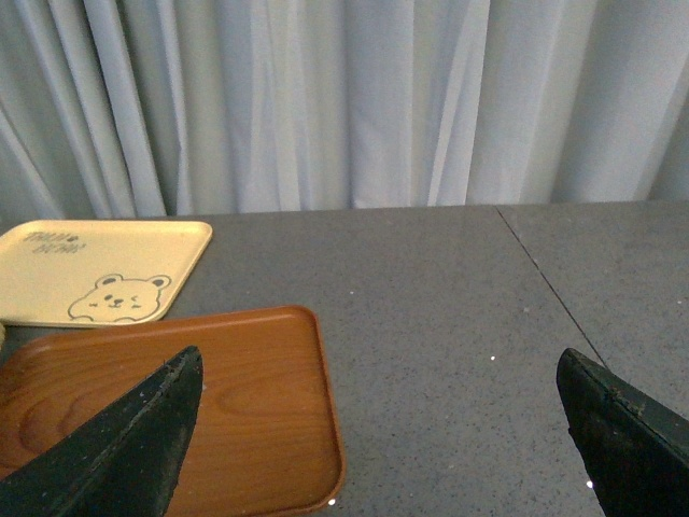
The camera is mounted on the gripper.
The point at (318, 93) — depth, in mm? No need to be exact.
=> 607 mm
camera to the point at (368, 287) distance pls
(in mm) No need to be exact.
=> 524 mm
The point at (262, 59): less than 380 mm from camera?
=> no
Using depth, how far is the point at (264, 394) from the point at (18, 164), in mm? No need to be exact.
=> 542 mm
